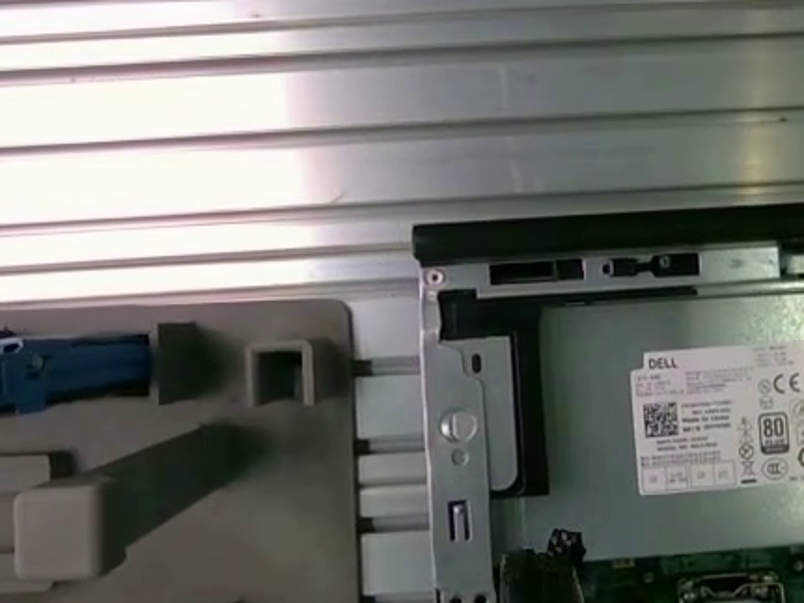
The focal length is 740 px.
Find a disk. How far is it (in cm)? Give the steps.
Pixel: (28, 376)
Endpoints: (42, 339), (48, 405)
Apparent span = sqrt((48 - 42)^2 + (405 - 339)^2) = 66 px
Real span: about 2.3 cm
Depth = focal length * real span / apparent span = 740 * 2.3 / 66 = 25.8 cm
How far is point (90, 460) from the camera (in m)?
0.36
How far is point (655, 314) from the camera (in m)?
0.22
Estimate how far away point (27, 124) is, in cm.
37.6
